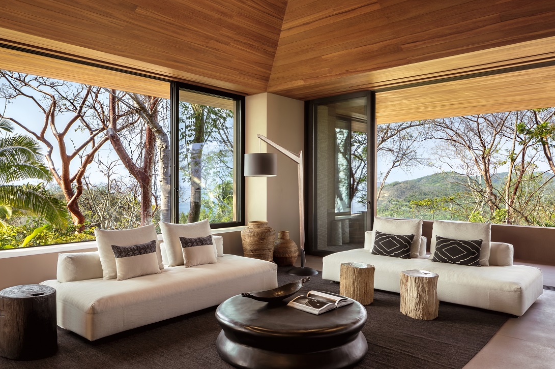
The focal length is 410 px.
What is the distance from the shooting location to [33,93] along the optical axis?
23.1 ft

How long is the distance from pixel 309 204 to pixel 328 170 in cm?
71

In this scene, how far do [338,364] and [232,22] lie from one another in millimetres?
3877

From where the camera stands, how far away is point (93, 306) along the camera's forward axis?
3.06 m

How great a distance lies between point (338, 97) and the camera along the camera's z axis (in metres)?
6.74

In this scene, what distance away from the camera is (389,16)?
178 inches

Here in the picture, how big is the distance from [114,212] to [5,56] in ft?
12.6

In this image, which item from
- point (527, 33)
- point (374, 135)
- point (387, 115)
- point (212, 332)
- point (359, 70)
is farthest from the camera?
point (387, 115)

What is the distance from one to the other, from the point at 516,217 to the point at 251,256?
6394 millimetres

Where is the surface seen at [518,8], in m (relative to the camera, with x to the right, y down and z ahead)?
(2.25, -1.65, 3.94)

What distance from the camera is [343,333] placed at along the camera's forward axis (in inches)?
104

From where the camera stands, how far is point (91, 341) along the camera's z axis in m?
3.12

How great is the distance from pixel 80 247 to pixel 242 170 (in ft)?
9.51

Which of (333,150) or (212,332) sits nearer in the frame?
(212,332)

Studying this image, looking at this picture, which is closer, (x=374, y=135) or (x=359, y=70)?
(x=359, y=70)

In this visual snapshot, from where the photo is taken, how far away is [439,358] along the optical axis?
2.89 meters

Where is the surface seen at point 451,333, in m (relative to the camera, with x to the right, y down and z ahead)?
(1.43, 1.22, 3.40)

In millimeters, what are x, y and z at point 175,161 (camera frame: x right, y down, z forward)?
(-1432, -316, 5762)

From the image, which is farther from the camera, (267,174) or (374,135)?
(374,135)

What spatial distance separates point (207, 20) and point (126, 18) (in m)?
0.91

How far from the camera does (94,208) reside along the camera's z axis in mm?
7587

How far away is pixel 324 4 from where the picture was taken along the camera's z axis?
4.70m

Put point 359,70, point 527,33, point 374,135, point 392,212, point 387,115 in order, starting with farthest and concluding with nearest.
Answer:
point 392,212 → point 387,115 → point 374,135 → point 359,70 → point 527,33
